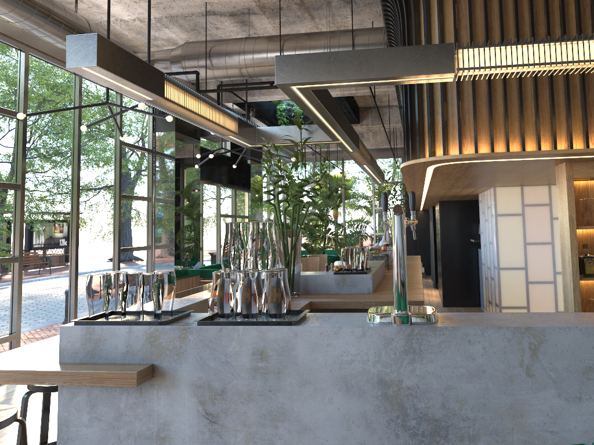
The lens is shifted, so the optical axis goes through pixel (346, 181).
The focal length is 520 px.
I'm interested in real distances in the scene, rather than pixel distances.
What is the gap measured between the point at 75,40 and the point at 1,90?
4309 millimetres

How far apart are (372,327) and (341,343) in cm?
14

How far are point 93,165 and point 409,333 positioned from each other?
258 inches

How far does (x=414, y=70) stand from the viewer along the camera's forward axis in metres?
2.51

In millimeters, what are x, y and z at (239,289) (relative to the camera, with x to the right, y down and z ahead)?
(-440, 447, 2126)

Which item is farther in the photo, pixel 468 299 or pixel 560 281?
pixel 468 299

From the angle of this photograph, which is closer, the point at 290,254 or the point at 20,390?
the point at 290,254

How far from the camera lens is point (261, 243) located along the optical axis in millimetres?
2126

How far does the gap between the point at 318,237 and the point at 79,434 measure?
10.5 m

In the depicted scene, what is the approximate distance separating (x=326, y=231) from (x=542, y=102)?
9926mm

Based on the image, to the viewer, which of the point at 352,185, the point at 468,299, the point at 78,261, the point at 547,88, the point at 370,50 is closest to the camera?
the point at 370,50

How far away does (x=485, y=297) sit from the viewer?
748 centimetres

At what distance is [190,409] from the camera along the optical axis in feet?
6.76

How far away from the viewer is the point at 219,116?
11.9ft

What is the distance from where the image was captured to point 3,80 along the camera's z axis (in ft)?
18.7

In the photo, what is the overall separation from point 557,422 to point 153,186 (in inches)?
316

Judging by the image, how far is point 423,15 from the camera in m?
3.81

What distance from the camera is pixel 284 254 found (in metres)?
3.97

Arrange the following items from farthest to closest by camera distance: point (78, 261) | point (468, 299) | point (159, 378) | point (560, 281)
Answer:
1. point (468, 299)
2. point (78, 261)
3. point (560, 281)
4. point (159, 378)

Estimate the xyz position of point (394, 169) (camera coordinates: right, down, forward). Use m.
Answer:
(1.56, -0.38, 16.50)

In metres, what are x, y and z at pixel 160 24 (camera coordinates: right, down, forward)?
(-2.57, -2.18, 7.14)

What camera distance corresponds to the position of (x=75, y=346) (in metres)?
2.15
